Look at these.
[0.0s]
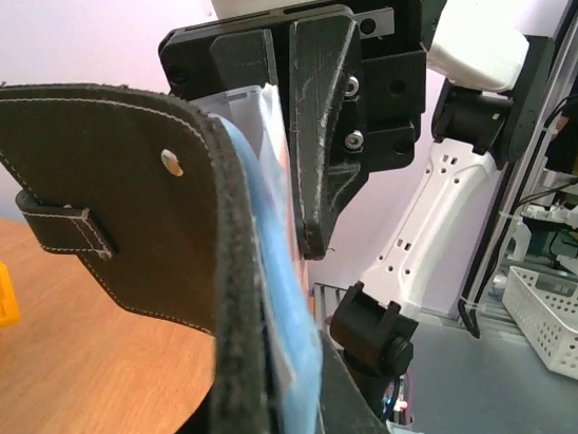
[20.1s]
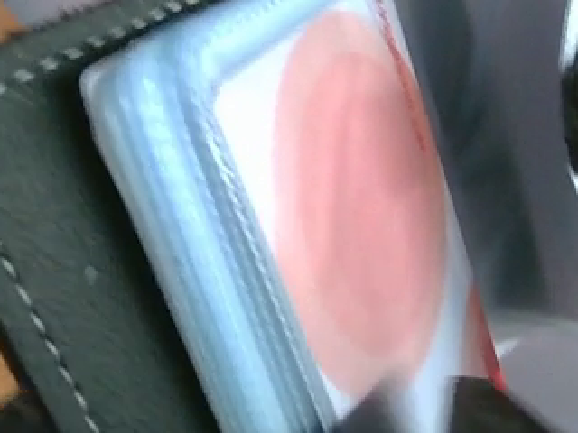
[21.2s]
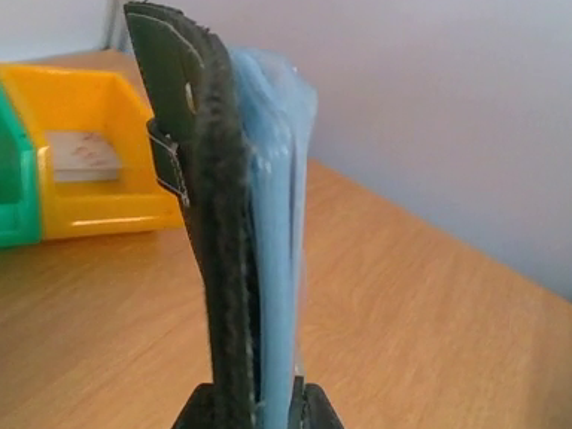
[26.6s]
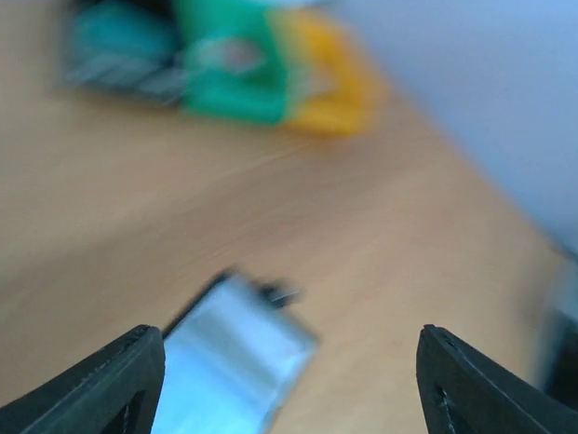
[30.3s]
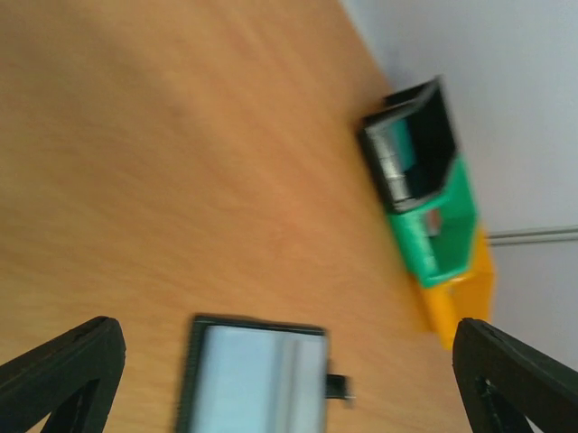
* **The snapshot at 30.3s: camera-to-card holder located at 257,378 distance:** 25.5 centimeters.
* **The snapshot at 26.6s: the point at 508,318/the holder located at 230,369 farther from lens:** The point at 508,318.
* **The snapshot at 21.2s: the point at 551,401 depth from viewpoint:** 49.5 centimeters.
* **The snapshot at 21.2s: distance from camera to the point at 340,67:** 71.0 centimeters.
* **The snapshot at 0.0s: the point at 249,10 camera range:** 15.3 centimeters.
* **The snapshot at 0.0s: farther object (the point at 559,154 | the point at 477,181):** The point at 559,154.
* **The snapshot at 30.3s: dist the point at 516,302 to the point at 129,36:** 88.9 centimeters.
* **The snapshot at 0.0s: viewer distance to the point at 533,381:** 65.6 centimeters.
